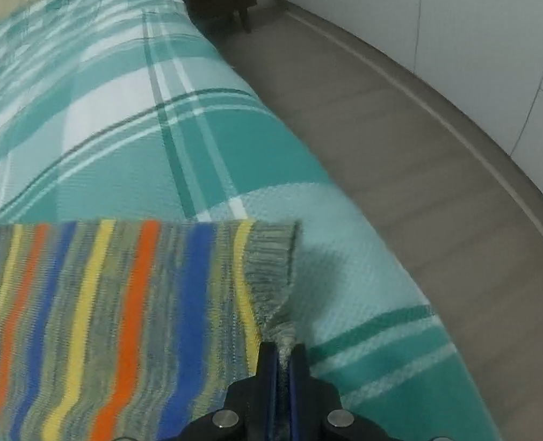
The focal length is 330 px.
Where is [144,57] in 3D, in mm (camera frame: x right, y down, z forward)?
(-116, -153, 261)

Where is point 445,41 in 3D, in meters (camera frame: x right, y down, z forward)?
(0.449, -0.496, 0.693)

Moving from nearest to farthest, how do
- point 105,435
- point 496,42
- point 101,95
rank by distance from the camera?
point 105,435, point 101,95, point 496,42

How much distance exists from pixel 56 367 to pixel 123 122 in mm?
154

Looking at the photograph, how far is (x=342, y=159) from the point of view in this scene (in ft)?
2.73

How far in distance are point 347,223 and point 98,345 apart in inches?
4.98

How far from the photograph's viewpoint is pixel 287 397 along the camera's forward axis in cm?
9.3

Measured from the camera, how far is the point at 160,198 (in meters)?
0.16

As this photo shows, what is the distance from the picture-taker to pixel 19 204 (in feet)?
0.62

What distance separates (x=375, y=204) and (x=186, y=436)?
0.73m

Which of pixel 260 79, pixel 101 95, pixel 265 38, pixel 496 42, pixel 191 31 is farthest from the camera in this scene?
pixel 265 38

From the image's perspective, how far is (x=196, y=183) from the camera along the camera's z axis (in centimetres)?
15.9

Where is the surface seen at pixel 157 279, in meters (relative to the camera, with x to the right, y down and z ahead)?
(-0.050, 0.025, 0.135)

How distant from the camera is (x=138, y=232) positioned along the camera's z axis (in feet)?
0.49

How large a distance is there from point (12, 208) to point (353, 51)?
1278 millimetres

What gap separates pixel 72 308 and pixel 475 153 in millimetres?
958

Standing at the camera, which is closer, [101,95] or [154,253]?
[154,253]

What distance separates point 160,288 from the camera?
0.13m

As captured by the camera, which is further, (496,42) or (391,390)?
(496,42)

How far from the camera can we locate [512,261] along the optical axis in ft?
1.94

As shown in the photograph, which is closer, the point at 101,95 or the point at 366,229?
the point at 366,229

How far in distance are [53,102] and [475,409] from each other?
0.39 metres

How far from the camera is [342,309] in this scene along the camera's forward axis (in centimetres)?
12.3
